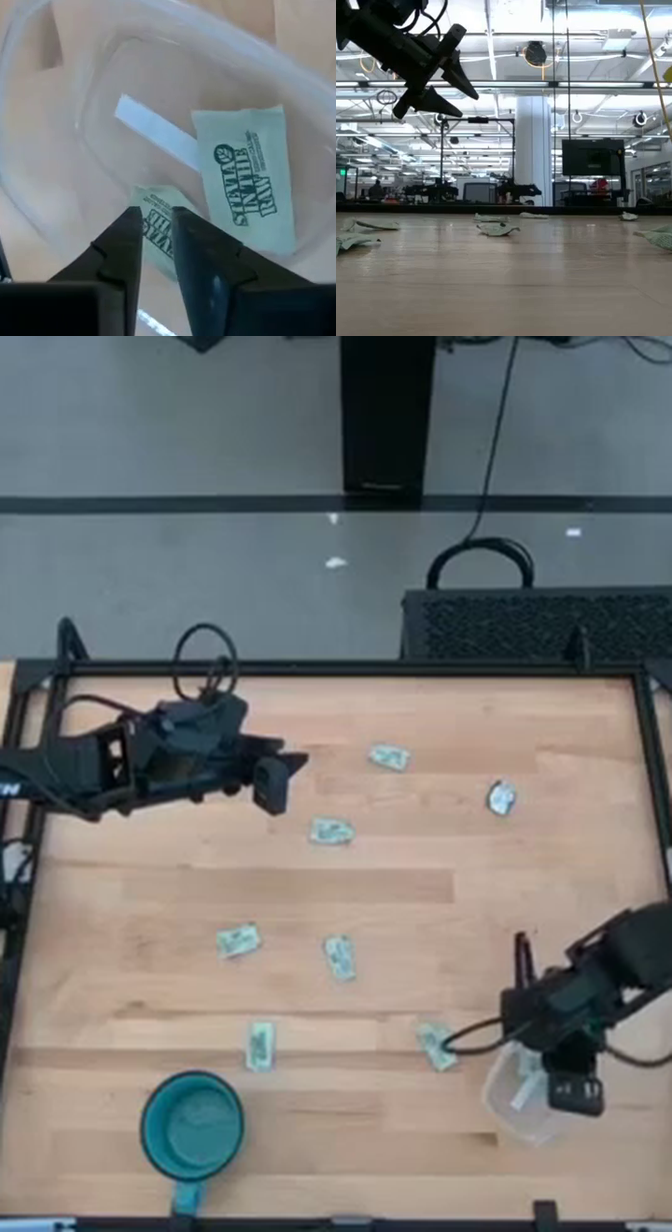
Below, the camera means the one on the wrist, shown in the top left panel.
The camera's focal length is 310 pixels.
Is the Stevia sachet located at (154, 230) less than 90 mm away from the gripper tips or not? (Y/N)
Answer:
Y.
